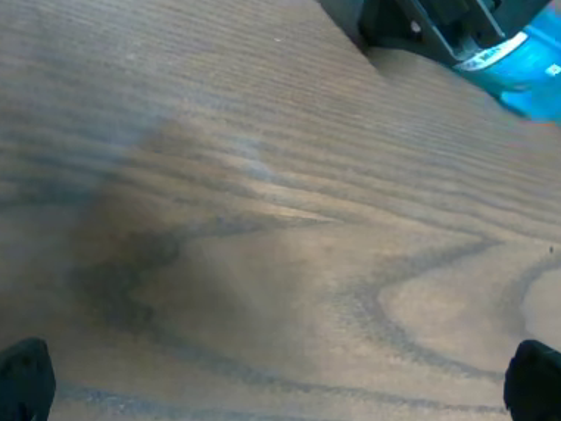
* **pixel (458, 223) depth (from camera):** 26.5 cm.
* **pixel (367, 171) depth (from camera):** 24.6 cm.
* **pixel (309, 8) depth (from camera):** 26.7 cm.
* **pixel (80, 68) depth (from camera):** 19.3 cm.
